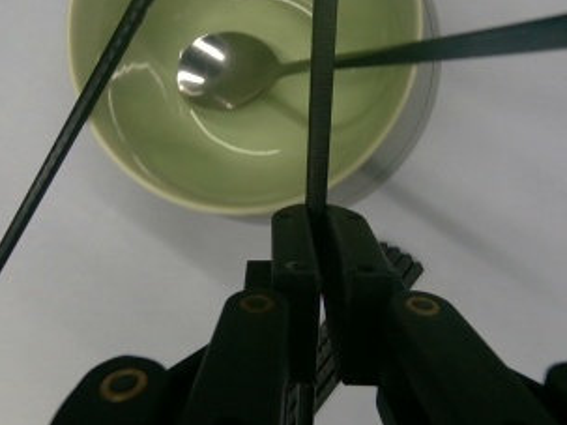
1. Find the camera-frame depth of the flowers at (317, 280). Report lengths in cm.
can't see any flowers
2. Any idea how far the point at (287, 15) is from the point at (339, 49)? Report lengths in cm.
approx. 3.0 centimetres
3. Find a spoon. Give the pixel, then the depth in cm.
(218, 70), 17.6 centimetres
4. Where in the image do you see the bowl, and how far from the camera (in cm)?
(159, 152), 16.3 centimetres
